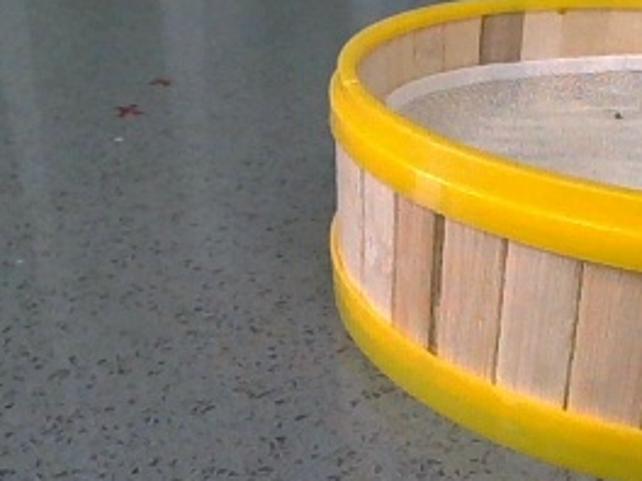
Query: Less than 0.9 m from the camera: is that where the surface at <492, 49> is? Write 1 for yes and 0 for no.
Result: 1
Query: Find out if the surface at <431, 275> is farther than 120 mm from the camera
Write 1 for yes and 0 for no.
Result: 1
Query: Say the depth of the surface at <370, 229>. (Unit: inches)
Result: 9.7 in
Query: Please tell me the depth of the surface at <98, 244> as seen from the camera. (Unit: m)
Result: 0.334 m
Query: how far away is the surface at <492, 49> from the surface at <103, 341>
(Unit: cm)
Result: 18.0 cm
